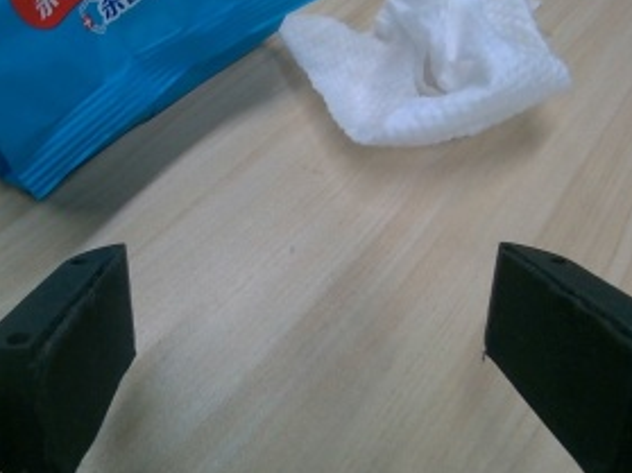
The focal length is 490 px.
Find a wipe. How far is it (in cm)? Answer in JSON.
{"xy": [451, 66], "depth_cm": 16.5}
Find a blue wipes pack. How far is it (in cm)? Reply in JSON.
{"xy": [39, 57], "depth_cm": 10.8}
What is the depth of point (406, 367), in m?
0.131
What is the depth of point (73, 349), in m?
0.072
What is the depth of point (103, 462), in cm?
10.9
